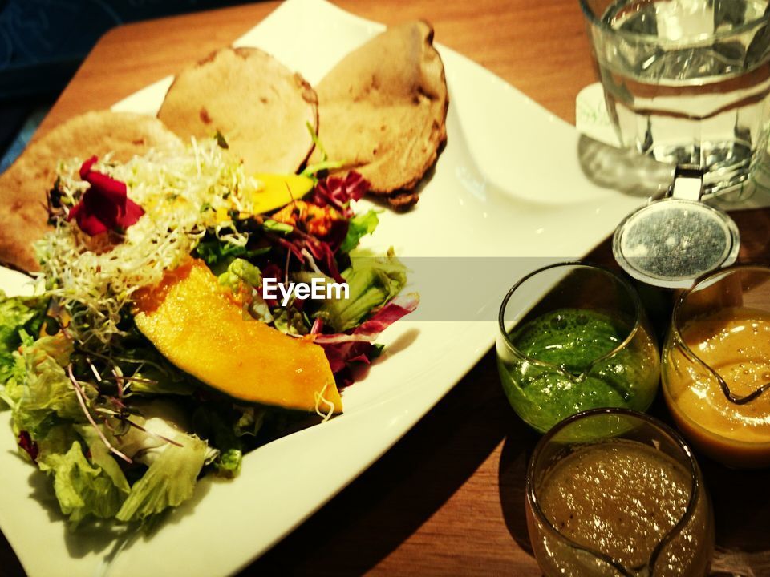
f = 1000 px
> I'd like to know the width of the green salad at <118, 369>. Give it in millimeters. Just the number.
177
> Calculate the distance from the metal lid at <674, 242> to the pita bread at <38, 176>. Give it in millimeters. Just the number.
305
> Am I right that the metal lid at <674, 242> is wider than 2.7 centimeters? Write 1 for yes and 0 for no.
1
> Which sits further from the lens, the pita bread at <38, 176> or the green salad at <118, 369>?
pita bread
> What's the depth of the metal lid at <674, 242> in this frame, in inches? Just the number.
15.0
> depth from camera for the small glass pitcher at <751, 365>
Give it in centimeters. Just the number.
34.4
